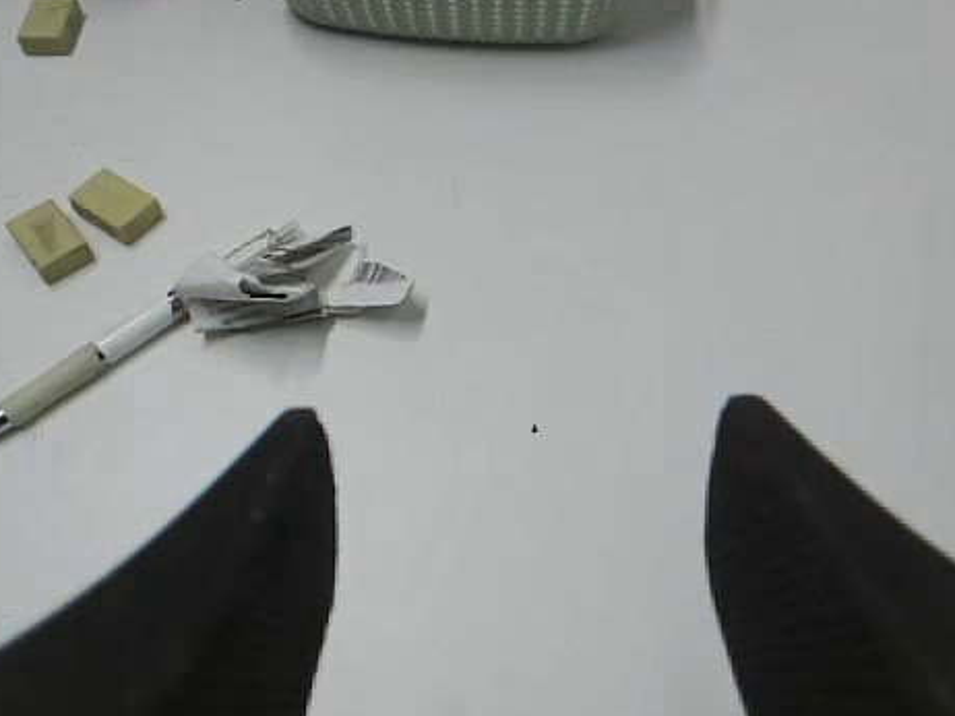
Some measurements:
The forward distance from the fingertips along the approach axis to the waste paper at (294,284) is 11 inches.
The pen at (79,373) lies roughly 12 inches from the fingertips.
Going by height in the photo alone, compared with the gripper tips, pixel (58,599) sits lower.
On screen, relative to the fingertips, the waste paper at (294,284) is higher.
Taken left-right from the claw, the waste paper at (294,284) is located 3 inches left.
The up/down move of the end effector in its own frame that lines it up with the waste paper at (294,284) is 4 inches down.
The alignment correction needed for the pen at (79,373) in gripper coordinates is 6 inches left and 5 inches down.
